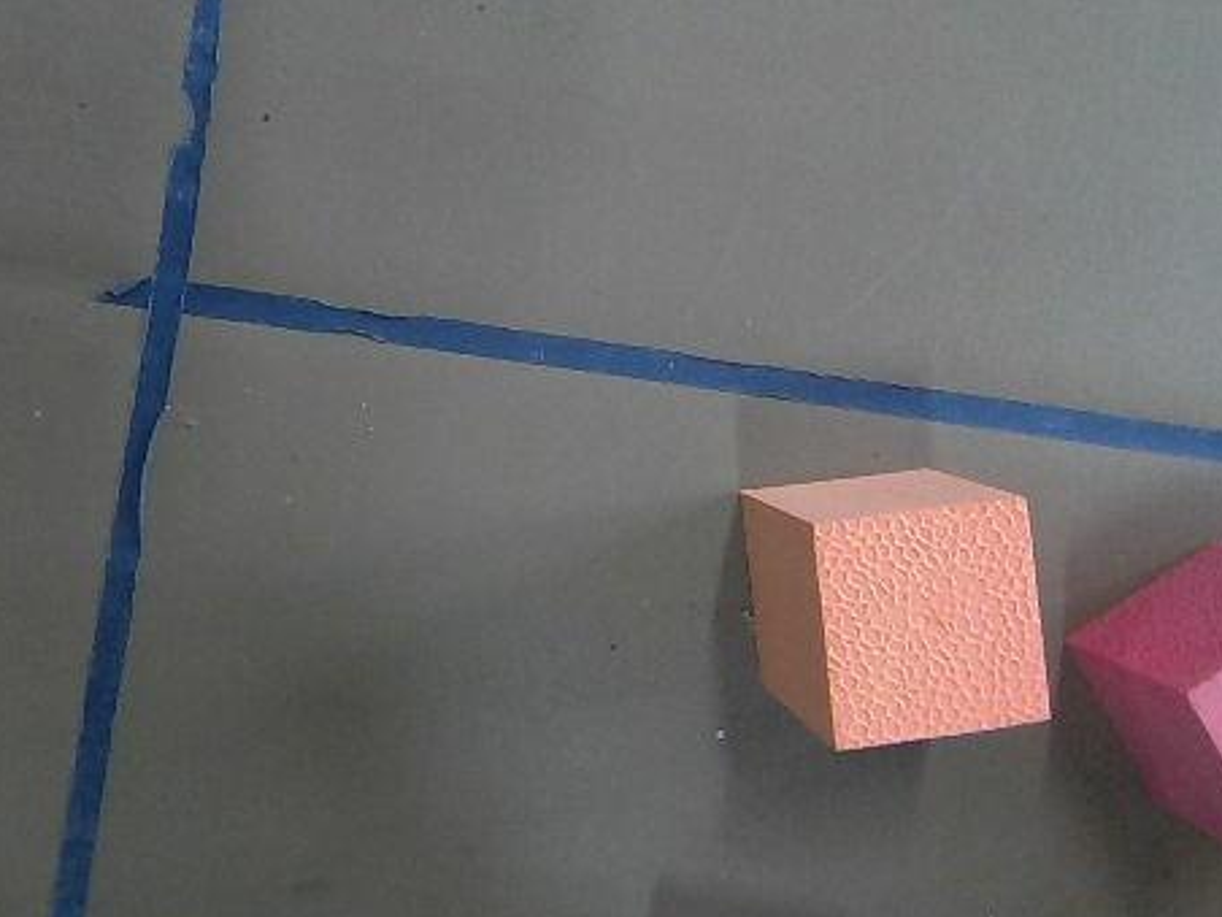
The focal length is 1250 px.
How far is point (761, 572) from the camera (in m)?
0.37
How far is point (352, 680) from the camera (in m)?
0.38
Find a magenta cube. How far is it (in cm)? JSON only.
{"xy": [1207, 661], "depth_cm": 34.4}
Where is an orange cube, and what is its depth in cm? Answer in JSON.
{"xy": [896, 580], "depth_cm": 32.8}
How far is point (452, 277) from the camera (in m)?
0.38
